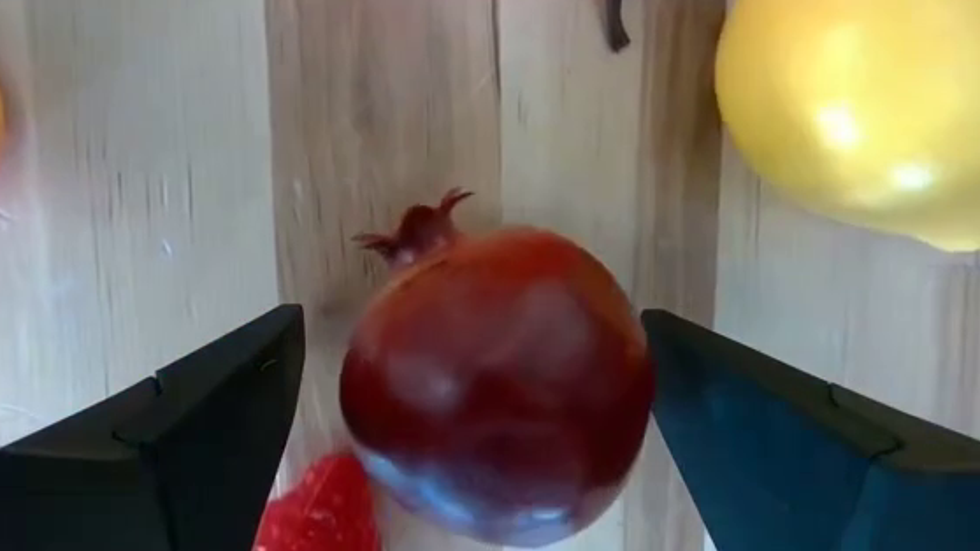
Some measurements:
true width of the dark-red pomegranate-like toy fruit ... 4.5 cm
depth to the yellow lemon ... 7.7 cm
